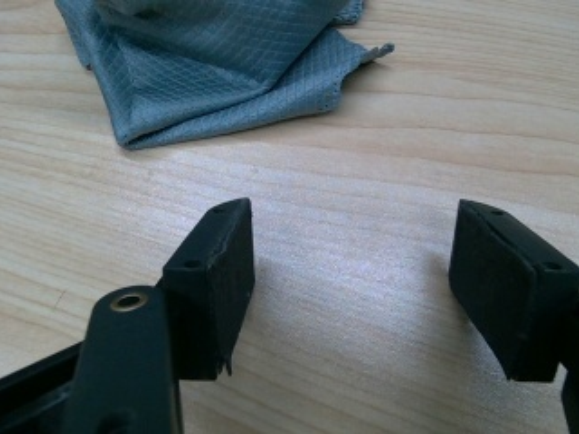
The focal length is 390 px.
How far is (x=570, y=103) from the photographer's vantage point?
0.132 m

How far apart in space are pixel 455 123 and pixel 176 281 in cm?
10.8

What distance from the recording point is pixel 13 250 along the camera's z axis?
0.118 metres

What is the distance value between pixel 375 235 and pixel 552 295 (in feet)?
0.177

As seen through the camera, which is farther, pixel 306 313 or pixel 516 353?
pixel 306 313

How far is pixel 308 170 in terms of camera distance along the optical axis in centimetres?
12.5

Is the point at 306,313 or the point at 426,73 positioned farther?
the point at 426,73

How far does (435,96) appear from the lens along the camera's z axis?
13.7 centimetres

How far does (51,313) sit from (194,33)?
9.5 centimetres

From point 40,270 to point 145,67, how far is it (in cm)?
7.5

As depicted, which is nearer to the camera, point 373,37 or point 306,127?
point 306,127

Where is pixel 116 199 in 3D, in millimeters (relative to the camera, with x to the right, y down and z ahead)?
(-52, -5, 124)

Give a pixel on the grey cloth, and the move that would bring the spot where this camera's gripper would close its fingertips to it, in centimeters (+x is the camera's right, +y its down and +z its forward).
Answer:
(212, 62), offset (-4.5, -6.0, 2.8)

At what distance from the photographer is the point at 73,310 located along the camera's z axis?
4.24 inches

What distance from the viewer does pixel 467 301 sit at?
3.48 inches

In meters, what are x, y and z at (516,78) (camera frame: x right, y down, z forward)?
(0.085, -0.052, 0.139)

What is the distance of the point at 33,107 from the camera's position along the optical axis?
0.146m

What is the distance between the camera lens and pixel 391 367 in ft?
0.309
